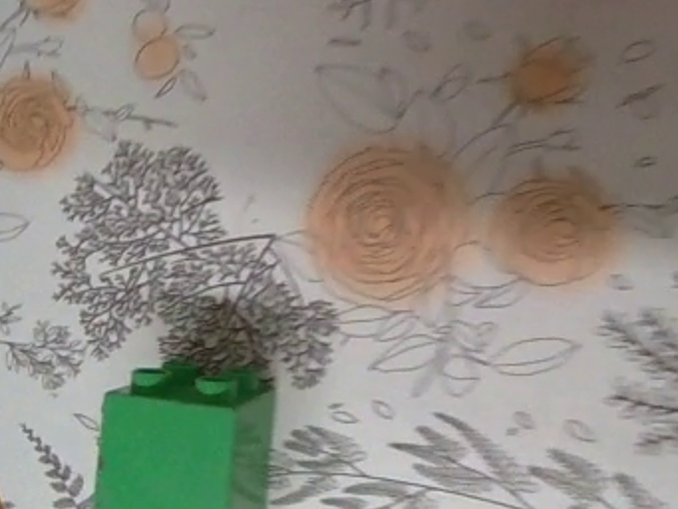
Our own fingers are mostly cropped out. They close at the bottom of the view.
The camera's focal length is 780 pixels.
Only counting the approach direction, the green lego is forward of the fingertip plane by 2.5 inches.
